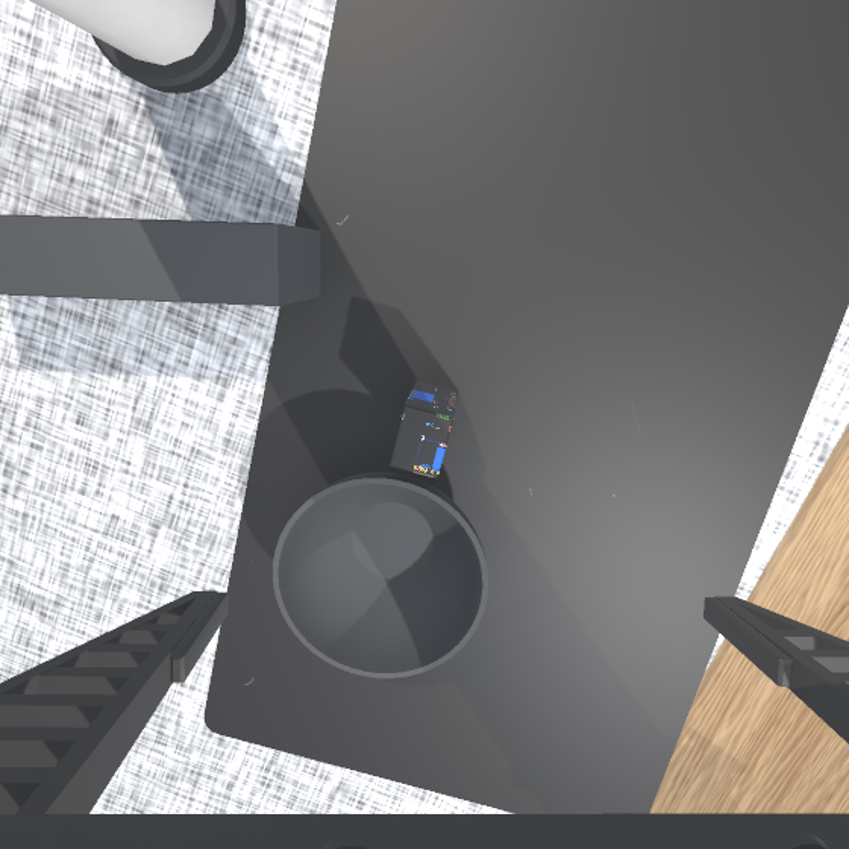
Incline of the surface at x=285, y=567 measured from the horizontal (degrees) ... 80
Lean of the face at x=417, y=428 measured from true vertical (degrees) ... 90
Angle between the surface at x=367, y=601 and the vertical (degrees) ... 42
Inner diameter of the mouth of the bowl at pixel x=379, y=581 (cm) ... 12
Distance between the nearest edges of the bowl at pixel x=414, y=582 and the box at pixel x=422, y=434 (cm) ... 1
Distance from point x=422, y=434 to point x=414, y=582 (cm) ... 14
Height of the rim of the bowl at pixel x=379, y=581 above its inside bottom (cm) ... 6
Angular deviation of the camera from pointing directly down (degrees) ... 14
